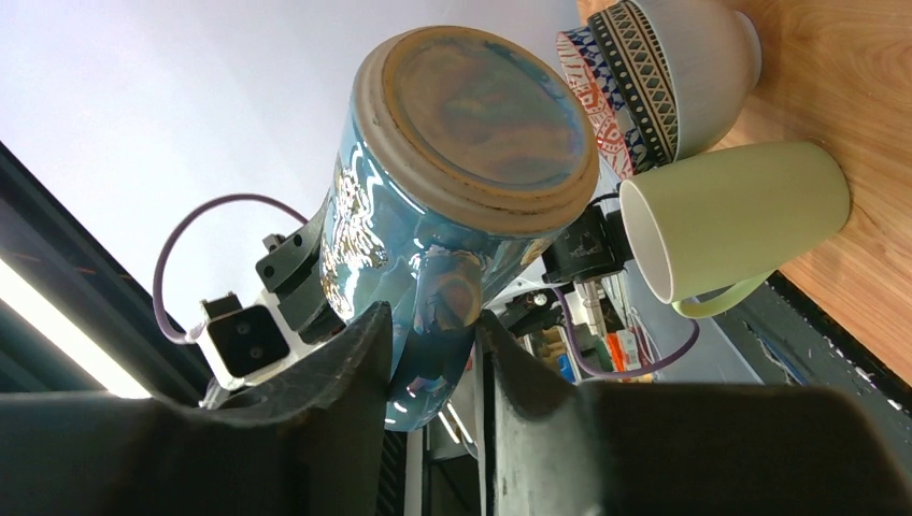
Would the handle located at <708, 309> be left of centre in a horizontally flipped copy of this image? Answer: yes
Using clock directions with 12 straight ahead, is the handle located at <708, 309> nearer 3 o'clock or 9 o'clock for someone in front of the camera facing it? Answer: 9 o'clock
If this photo were flipped upside down, would the handle located at <708, 309> appear above the blue butterfly mug located at <467, 174>? Answer: yes
Is the sign of range_to(the blue butterfly mug located at <467, 174>) minus range_to(the handle located at <708, 309>) positive or negative? Answer: negative
